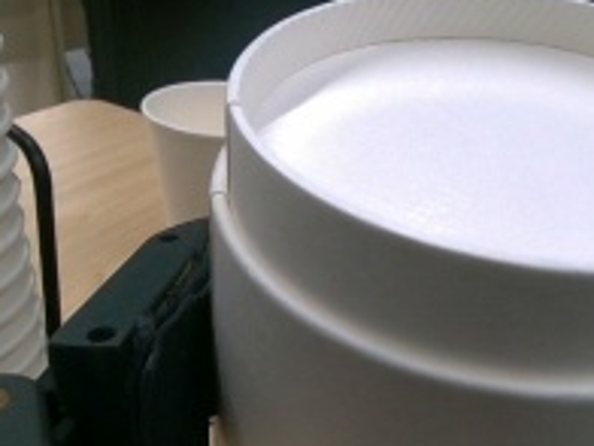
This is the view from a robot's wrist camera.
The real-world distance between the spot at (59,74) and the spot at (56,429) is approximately 206.7 centimeters.
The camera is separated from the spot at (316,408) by 6.4 centimeters.
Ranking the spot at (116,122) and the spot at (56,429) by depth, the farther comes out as the spot at (116,122).
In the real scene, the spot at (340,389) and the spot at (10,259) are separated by 23.1 centimeters, point to point.
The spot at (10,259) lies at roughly 26.4 centimeters from the camera.
